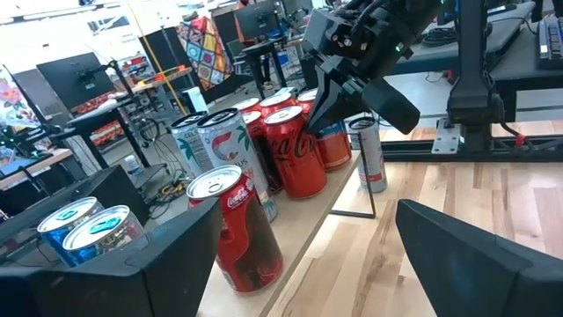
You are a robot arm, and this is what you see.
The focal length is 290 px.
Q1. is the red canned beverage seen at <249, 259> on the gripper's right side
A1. No

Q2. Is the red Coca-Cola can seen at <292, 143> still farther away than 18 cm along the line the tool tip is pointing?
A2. Yes

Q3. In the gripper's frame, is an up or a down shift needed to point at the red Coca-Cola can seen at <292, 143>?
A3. To aim directly at the red Coca-Cola can seen at <292, 143>, the end effector must shift, in its own frame, down.

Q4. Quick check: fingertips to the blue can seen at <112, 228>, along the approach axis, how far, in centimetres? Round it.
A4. 9 cm forward.

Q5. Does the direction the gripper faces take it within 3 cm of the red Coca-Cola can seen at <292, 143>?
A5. No

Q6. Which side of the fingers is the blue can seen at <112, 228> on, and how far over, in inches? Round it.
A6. Roughly 6 in to the left.

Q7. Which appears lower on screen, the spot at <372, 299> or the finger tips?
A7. In the picture, the spot at <372, 299> appears lower than the finger tips.

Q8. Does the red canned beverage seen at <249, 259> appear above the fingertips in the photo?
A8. No.

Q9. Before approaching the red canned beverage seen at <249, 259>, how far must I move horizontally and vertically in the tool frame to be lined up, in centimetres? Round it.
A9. You'd move 4 cm to the left and 12 cm down.

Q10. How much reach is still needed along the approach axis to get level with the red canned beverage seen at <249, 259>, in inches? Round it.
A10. That'd be 5 in.

